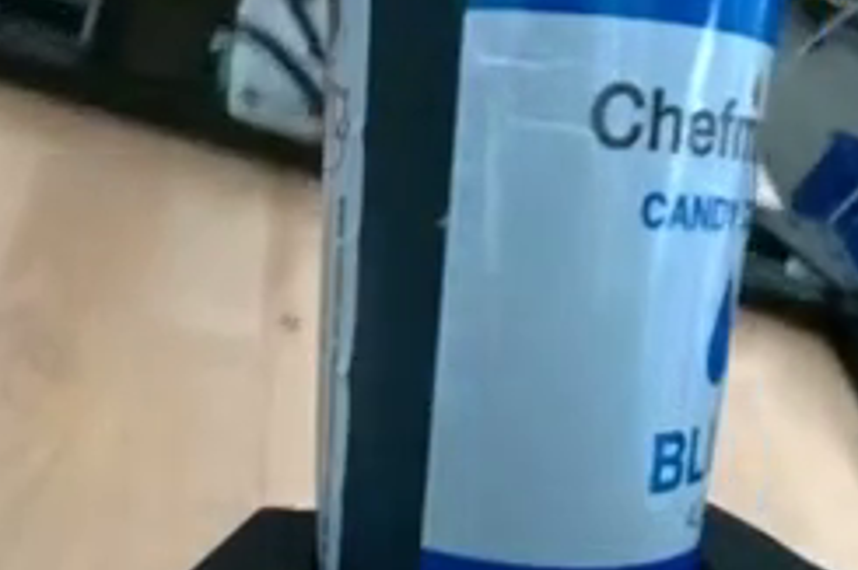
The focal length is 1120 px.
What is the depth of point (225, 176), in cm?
48.8
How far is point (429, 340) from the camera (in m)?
0.077
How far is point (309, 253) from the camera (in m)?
0.471
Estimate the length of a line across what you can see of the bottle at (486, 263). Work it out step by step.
Real size ≈ 2.9 cm
Endpoints: (326, 249), (735, 285)
Size in the image = √((735 - 326)² + (285 - 249)²) = 411 px
